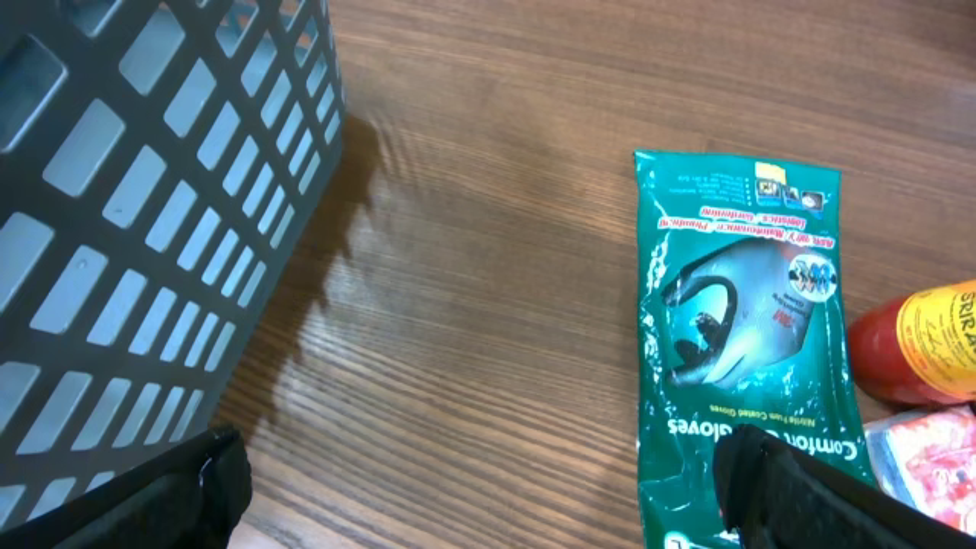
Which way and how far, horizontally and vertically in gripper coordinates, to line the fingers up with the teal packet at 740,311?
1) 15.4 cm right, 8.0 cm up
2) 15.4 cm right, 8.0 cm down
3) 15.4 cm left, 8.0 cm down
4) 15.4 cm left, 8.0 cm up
2

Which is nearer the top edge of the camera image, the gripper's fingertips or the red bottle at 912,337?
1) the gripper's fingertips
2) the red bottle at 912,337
2

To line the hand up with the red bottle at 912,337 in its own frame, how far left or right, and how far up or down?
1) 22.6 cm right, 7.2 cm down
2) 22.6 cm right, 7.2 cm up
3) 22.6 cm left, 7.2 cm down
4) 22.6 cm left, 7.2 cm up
1

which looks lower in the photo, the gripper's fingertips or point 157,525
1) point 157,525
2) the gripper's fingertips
1

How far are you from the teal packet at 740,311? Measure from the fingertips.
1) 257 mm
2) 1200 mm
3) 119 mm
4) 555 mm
1

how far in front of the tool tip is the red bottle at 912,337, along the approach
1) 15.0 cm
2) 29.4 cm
1

